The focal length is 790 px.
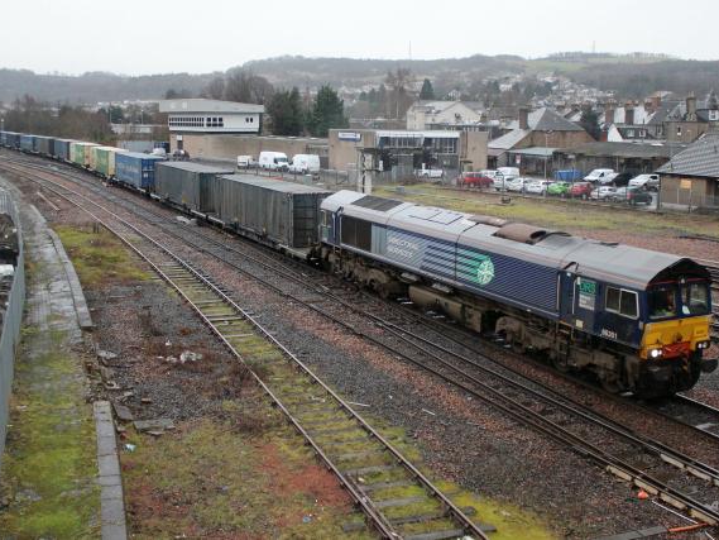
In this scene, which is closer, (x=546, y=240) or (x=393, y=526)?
(x=393, y=526)

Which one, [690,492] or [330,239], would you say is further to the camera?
[330,239]

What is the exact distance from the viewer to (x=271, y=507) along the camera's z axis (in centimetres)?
1133

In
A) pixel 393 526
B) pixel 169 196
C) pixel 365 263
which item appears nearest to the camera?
pixel 393 526

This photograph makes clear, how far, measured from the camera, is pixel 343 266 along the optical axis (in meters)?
26.1

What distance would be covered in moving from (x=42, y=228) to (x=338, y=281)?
1855 centimetres

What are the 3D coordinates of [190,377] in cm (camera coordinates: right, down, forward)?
(-363, 231, 1698)

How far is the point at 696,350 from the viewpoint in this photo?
15136 mm

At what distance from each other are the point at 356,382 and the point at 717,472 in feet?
23.9

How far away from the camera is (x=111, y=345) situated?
63.5 ft

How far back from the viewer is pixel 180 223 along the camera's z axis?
40812 millimetres

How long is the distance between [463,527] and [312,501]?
2270mm

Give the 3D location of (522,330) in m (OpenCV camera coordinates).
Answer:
(3.73, 1.39, 17.88)

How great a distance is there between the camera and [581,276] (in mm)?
15842

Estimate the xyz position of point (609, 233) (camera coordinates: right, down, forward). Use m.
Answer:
(12.82, -1.88, 39.87)

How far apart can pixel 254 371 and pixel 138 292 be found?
30.8ft

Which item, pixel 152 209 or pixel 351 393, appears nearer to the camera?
pixel 351 393

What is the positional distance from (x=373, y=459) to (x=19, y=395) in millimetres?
7294

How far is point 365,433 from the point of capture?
45.9ft

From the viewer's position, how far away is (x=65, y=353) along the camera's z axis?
1824cm

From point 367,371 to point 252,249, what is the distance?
16.4 metres

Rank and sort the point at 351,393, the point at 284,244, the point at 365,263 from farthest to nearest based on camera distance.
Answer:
the point at 284,244
the point at 365,263
the point at 351,393

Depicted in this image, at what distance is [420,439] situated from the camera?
13.8m
